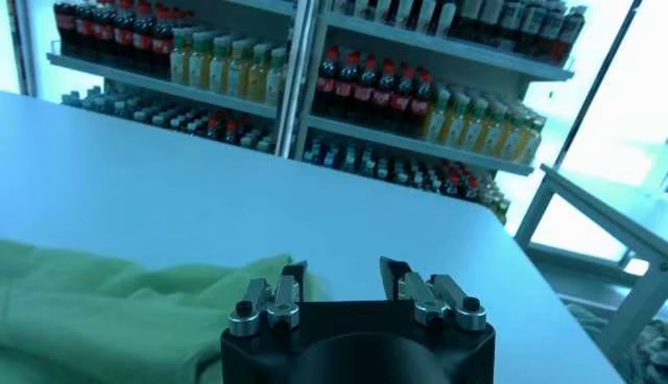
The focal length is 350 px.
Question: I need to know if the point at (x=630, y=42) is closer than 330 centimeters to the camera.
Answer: Yep

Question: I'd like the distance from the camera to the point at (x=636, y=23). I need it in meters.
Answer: About 1.742 meters

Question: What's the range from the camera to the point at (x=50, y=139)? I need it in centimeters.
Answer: About 50.7 centimeters

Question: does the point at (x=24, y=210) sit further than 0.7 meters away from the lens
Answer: Nope

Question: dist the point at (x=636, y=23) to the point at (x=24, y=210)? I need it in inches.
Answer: About 97.0 inches

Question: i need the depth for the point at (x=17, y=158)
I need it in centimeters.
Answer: About 44.7 centimeters

